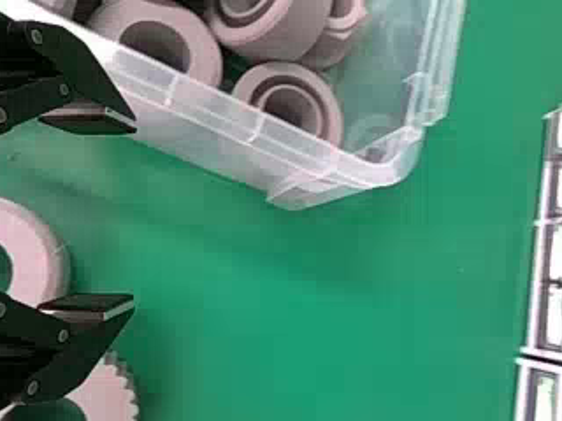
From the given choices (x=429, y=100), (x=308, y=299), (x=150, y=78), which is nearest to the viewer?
(x=150, y=78)

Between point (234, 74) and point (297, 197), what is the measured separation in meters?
0.128

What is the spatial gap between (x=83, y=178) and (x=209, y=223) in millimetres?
103

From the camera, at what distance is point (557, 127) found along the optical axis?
0.473 meters

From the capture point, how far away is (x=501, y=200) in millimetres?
455

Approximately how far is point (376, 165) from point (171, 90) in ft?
0.403

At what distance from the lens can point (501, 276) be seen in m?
0.436

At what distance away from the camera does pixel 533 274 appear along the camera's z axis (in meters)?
0.449

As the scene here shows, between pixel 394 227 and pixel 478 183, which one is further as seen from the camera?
pixel 478 183

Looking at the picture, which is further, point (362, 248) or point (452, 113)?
point (452, 113)

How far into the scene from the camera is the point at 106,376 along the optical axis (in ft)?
0.775

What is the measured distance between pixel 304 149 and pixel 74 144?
0.195 meters

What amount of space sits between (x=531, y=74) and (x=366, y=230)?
1.196 ft

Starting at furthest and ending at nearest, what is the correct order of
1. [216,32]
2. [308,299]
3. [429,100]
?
1. [308,299]
2. [216,32]
3. [429,100]

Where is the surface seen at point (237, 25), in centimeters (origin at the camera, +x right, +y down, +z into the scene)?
(-3.4, -14.6, 29.9)

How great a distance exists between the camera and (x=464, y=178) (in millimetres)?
440

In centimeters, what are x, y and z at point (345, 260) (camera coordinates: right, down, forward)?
(6.2, 4.9, 36.6)

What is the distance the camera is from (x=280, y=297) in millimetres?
338

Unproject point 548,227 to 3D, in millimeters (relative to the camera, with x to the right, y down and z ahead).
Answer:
(329, 20, 449)

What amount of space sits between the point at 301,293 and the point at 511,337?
0.273m

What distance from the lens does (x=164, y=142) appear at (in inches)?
11.72

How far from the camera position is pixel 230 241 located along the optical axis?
13.02 inches

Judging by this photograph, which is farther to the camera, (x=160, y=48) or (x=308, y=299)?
(x=308, y=299)
